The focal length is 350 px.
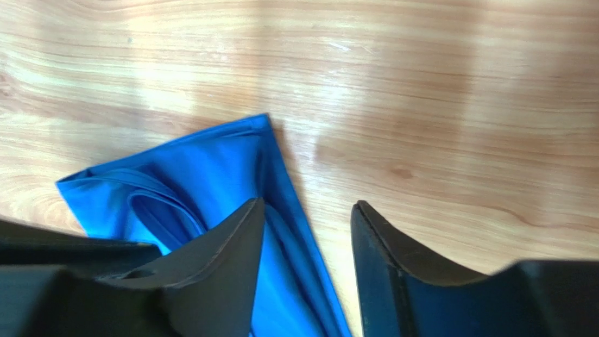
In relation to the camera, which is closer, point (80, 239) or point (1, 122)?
point (80, 239)

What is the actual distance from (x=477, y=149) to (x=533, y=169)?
0.077 ft

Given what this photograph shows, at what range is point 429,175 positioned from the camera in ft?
0.528

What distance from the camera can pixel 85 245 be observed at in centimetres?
16.7

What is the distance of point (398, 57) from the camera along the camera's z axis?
0.149m

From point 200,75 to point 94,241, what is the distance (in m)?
0.099

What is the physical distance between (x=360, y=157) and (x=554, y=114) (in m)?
0.081

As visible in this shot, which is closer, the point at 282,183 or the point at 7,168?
the point at 282,183

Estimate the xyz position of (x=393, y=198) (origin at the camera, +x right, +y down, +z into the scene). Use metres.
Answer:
(0.046, 0.015, 0.171)

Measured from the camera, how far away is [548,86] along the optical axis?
13.2 centimetres

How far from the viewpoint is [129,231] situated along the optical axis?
223 millimetres

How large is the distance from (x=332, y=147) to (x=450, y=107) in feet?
0.187

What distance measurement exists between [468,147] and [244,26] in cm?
11.8

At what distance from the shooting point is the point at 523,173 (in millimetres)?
146

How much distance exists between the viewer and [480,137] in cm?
14.7

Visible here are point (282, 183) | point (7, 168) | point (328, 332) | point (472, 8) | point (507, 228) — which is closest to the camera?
point (472, 8)

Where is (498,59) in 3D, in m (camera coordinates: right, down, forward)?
(0.079, -0.043, 0.135)

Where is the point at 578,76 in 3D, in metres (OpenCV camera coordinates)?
(0.105, -0.034, 0.128)

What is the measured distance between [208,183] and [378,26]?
12.5cm

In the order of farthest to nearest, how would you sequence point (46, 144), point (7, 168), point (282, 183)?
point (7, 168) → point (46, 144) → point (282, 183)

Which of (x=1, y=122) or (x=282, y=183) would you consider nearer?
(x=282, y=183)

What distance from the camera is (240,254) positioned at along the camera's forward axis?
10.6 cm

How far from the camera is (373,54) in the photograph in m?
0.152
